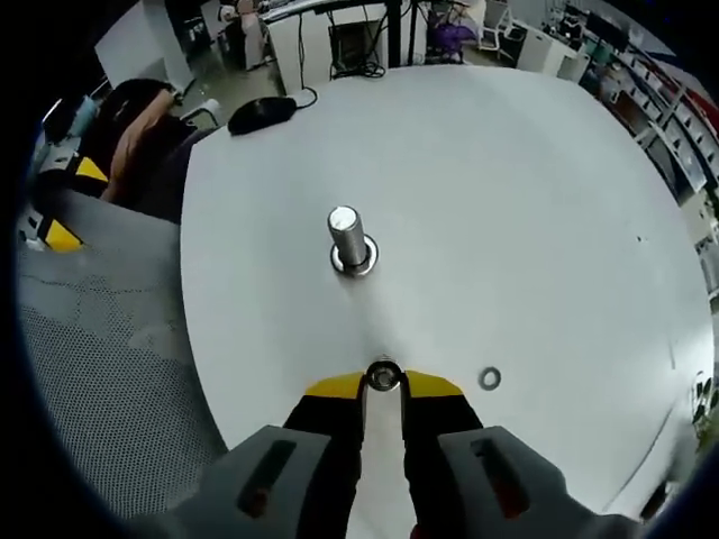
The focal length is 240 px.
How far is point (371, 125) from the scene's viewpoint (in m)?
0.265

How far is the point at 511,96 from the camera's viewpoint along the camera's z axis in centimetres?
31.2

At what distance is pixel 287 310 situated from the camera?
187 millimetres

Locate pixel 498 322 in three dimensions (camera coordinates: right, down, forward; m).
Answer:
(0.104, 0.045, 0.178)

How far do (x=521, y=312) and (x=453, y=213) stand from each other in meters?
0.113

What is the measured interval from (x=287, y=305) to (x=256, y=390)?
0.080m

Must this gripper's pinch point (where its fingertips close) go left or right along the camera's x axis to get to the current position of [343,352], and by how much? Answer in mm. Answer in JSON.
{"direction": "left", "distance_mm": 36}

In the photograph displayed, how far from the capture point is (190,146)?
1.747 ft

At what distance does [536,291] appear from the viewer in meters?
0.185

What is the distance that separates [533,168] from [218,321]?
0.399 metres

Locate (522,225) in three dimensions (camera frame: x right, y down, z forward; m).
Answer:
(0.154, -0.047, 0.209)

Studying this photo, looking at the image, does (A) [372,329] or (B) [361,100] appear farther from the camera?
(B) [361,100]

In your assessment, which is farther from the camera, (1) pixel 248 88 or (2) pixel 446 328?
(1) pixel 248 88

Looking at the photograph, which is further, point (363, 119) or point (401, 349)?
point (363, 119)

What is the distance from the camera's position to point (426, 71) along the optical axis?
0.335 m

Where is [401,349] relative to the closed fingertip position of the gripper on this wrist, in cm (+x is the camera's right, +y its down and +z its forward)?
(0.9, 0.6, 4.6)

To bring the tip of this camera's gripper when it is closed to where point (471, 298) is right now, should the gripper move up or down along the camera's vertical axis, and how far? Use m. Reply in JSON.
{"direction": "up", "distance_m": 0.032}

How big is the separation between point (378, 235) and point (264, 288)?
11.2 centimetres

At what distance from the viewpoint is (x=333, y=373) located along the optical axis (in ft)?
0.554

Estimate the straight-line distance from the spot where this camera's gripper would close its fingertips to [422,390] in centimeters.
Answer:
3.6

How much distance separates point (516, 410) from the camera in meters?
0.150

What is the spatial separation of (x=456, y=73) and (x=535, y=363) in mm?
512

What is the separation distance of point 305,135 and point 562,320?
0.366m

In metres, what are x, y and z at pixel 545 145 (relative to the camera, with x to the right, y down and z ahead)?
(0.263, -0.193, 0.258)

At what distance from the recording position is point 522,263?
19.5cm

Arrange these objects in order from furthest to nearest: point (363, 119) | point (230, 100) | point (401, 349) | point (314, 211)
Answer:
point (230, 100) → point (363, 119) → point (314, 211) → point (401, 349)

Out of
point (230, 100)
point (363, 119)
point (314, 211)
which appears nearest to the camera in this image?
point (314, 211)
